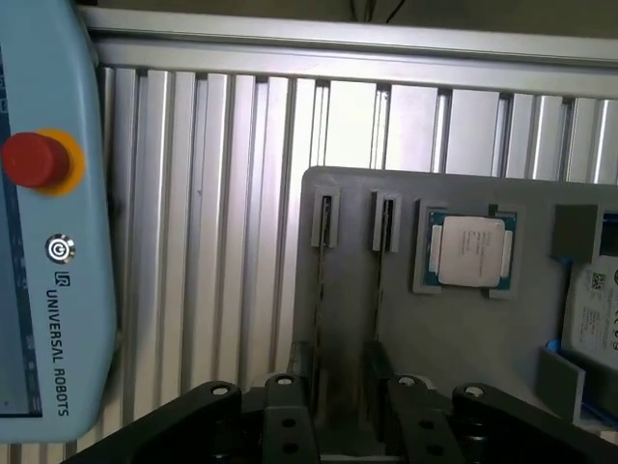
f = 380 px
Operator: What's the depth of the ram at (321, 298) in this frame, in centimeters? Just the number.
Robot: 24.6
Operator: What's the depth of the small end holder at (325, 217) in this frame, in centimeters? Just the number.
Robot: 22.3
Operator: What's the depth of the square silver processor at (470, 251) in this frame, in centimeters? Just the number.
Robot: 23.0
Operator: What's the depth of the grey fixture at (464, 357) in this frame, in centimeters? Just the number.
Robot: 24.7
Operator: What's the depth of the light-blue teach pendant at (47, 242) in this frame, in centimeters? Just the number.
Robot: 22.0
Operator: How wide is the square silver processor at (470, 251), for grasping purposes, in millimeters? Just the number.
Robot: 38
